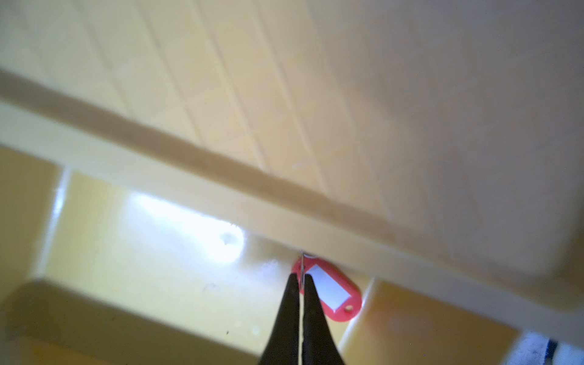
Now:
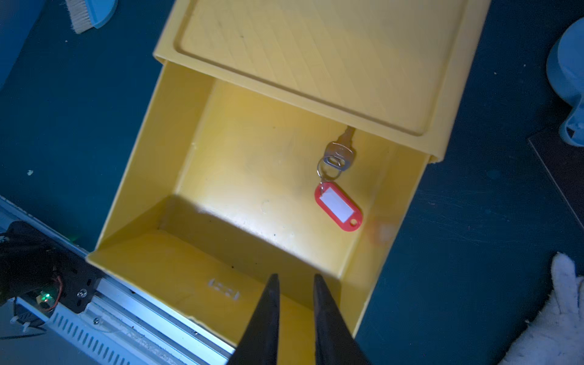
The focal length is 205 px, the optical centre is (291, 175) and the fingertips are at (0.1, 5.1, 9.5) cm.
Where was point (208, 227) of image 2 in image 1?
[113, 328]
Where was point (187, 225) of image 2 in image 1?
[70, 326]
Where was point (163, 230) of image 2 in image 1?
[23, 336]
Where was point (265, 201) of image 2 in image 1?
[210, 285]
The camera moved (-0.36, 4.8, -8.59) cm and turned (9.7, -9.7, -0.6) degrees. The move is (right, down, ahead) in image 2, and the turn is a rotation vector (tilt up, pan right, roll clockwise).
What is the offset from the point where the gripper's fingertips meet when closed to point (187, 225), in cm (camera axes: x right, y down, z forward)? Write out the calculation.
In image 1: (70, 326)
Lens distortion: small
Without the rotation = (70, 326) rotated by (-9.7, 9.7, 0.6) degrees = (109, 354)
Disparity in y = 354 - 225 = 129 px
Pixels from centre = 354 - 175 = 179 px
Depth = (focal length * move down - pixels from centre * move ahead) / disparity = (205 * 4.8 - 179 * (-8.59)) / 129 = (984 - (-1537.61)) / 129 = 2521.61 / 129 = 19.5 cm
Right of the camera ~ -9.9 cm
Down from the camera ~ 4.5 cm
Offset = (right, down, depth) - fingertips = (-9.9, 4.5, 19.5) - (0.1, 5.1, 9.5) = (-10.0, -0.6, 10.0) cm
Between the fingers? no
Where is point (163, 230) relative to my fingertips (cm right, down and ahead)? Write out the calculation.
In image 1: (23, 336)
Lens distortion: small
Without the rotation = (23, 336) rotated by (-9.7, 9.7, 0.6) degrees = (70, 358)
Disparity in y = 358 - 230 = 128 px
Pixels from centre = 358 - 175 = 183 px
Depth = (focal length * move down - pixels from centre * move ahead) / disparity = (205 * 4.8 - 183 * (-8.59)) / 128 = (984 - (-1571.97)) / 128 = 2555.97 / 128 = 20.0 cm
Right of the camera ~ -12.5 cm
Down from the camera ~ 5.0 cm
Offset = (right, down, depth) - fingertips = (-12.5, 5.0, 20.0) - (0.1, 5.1, 9.5) = (-12.6, -0.1, 10.5) cm
Between the fingers? no
